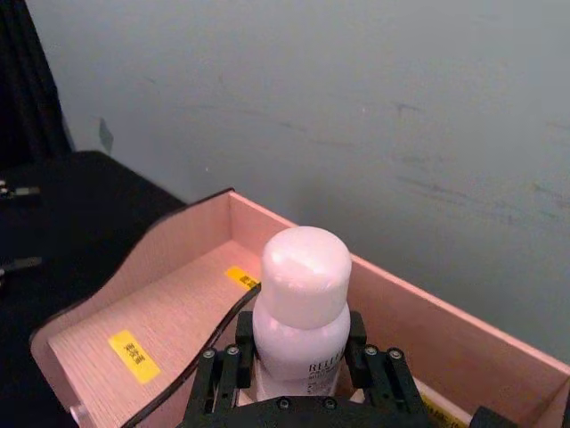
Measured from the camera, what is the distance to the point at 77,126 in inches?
32.10

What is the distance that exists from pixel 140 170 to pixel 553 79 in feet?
2.091

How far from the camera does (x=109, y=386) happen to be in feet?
0.722

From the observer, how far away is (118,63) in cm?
56.4

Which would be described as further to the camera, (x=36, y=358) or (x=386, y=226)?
(x=386, y=226)

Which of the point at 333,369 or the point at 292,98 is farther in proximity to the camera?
the point at 292,98

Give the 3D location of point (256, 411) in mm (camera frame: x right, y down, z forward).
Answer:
(-7, 57, 101)

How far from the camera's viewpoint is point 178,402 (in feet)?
0.677

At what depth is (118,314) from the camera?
10.60 inches

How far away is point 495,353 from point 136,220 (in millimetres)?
491

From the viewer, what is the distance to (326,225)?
390mm

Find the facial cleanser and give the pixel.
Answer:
[302,308]

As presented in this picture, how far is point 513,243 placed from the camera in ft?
0.861

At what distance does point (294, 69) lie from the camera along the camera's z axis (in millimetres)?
335

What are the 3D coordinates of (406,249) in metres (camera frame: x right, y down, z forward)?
(0.117, 0.033, 0.330)

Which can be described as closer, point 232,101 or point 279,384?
point 279,384

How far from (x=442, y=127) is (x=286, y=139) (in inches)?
6.48

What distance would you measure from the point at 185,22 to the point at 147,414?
406 millimetres
